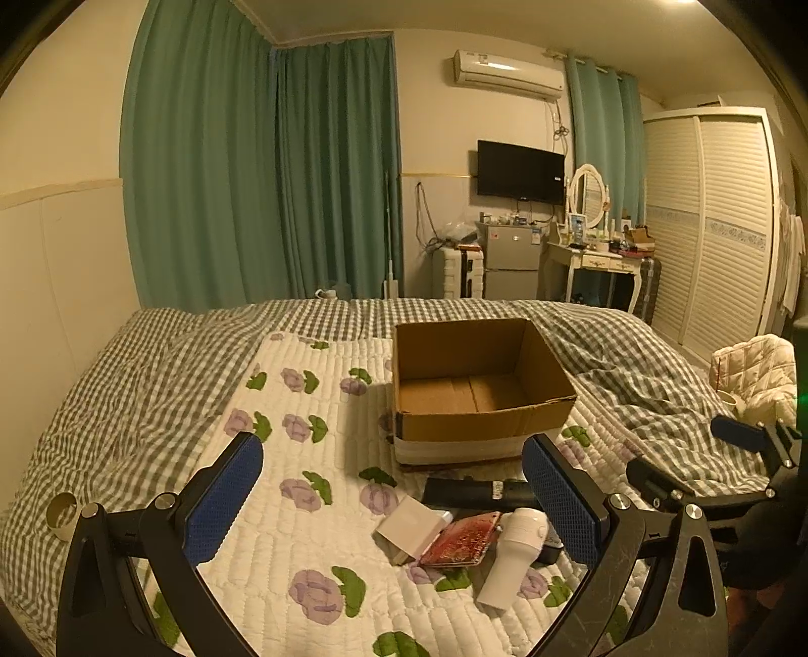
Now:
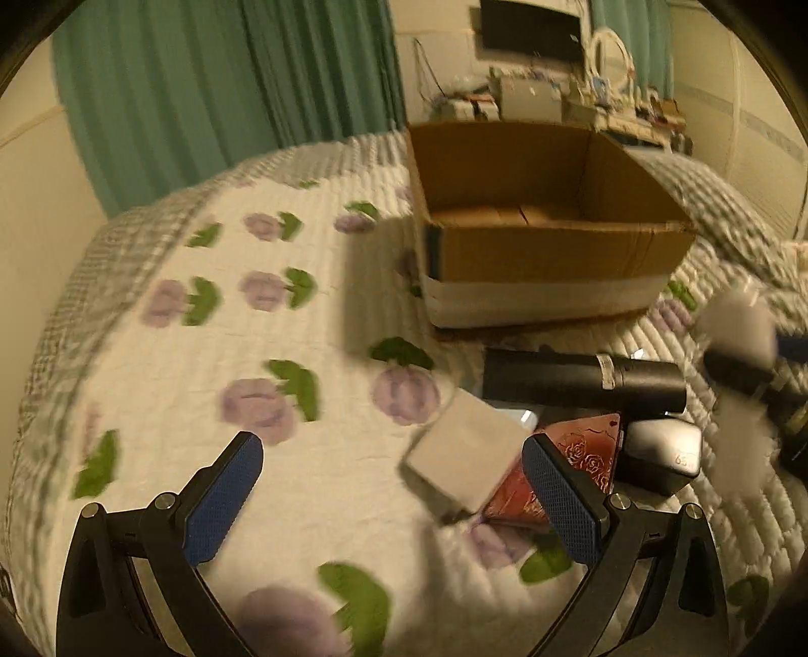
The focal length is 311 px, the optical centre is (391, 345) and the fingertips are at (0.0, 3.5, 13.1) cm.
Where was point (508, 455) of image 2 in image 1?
[432, 531]
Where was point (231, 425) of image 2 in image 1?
[287, 499]
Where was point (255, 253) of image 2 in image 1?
[289, 400]
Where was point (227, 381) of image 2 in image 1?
[281, 478]
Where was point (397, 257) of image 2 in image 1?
[380, 416]
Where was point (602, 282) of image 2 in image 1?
[501, 439]
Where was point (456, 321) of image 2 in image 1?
[412, 461]
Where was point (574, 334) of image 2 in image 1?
[490, 469]
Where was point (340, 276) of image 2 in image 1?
[342, 425]
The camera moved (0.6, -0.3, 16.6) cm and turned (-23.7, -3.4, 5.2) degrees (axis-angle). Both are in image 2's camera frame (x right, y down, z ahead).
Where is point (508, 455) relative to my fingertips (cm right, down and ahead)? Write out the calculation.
Match in image 1: (432, 531)
Lens distortion: too large to triangulate
Depth by eye: about 14.1 cm
Right of the camera: about 5.8 cm
Down from the camera: about 5.5 cm
Offset = (right, down, depth) - fingertips = (5.8, 5.5, 14.1) - (0.0, 3.5, 13.1) = (5.8, 2.0, 1.0) cm
Between the fingers? no
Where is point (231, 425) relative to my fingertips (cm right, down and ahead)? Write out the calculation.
Match in image 1: (287, 499)
Lens distortion: noticeable, but triangulation still works here
Corrected for the turn = (287, 499) rotated by (23.7, 3.4, -5.2) degrees = (324, 365)
Disparity in x = 324 - 231 = 93 px
Pixels from centre = 324 - 391 = -67 px
Depth = (focal length * move right - pixels from centre * move ahead) / disparity = (311 * 0.6 - (-67) * 16.6) / 93 = (186.6 - (-1112.2)) / 93 = 1298.8 / 93 = 14.0 cm
Right of the camera: about -8.2 cm
Down from the camera: about 4.1 cm
Offset = (right, down, depth) - fingertips = (-8.2, 4.1, 14.0) - (0.0, 3.5, 13.1) = (-8.2, 0.6, 0.9) cm
Between the fingers? no
